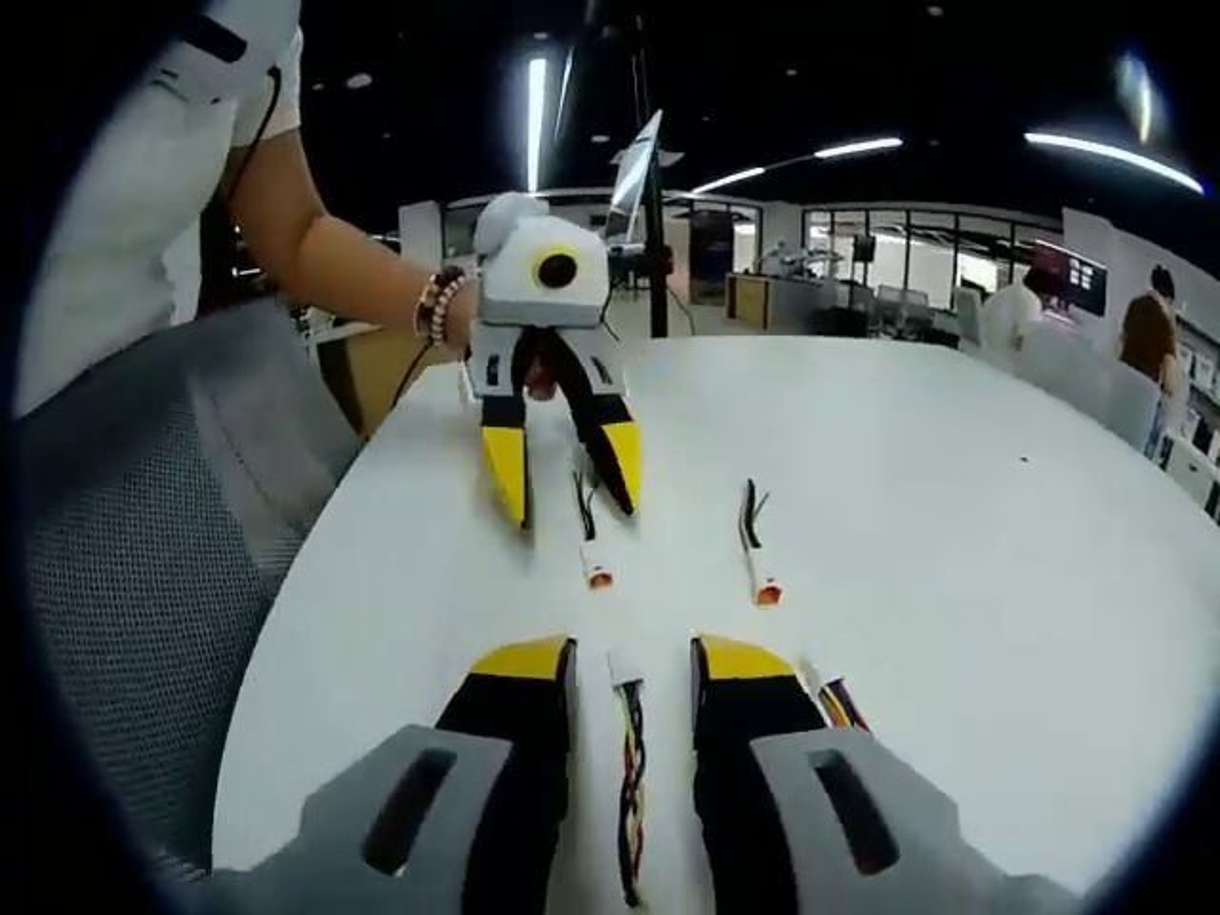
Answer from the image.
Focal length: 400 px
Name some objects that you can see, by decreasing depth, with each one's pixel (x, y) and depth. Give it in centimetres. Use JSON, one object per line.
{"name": "gray mesh office chair", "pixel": [887, 304], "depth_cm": 390.4}
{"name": "gray mesh office chair", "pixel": [917, 307], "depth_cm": 364.6}
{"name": "beaded bracelet", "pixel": [431, 307], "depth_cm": 25.7}
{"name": "white connector with wires", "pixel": [597, 572], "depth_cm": 16.9}
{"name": "white connector with wires", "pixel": [767, 586], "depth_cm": 15.1}

